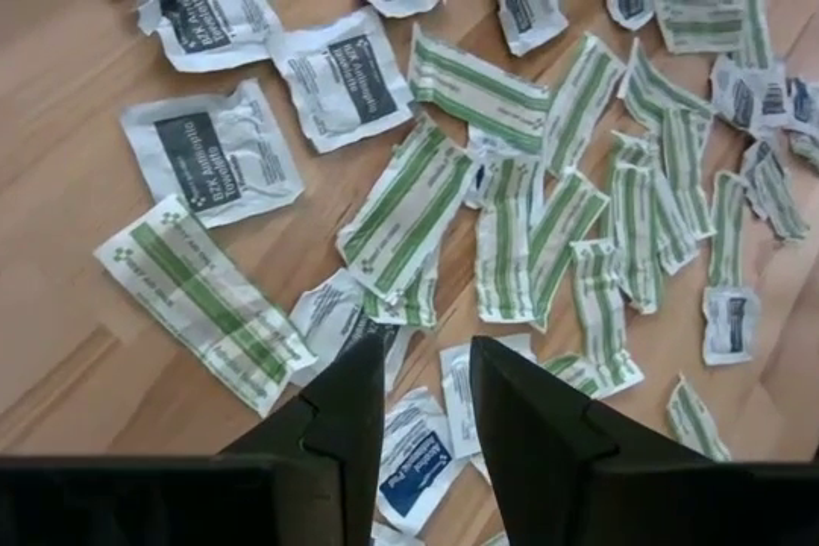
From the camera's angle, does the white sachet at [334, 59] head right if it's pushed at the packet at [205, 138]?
No
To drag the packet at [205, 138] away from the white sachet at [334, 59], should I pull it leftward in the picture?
Yes
